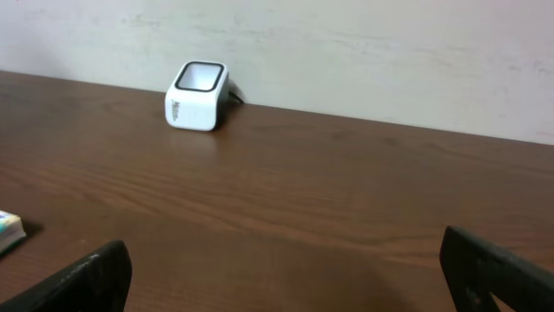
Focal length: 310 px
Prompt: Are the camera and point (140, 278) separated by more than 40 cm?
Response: no

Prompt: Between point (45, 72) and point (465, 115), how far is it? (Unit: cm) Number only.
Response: 89.7

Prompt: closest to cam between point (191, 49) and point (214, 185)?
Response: point (214, 185)

